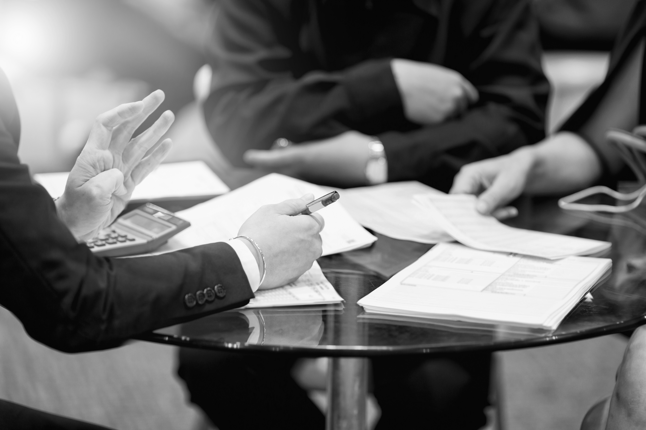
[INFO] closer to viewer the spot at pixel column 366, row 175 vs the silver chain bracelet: the silver chain bracelet
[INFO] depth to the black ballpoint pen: 111.8 cm
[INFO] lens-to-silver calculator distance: 119.7 cm
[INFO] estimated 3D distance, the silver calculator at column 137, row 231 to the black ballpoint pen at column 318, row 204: 24.3 cm
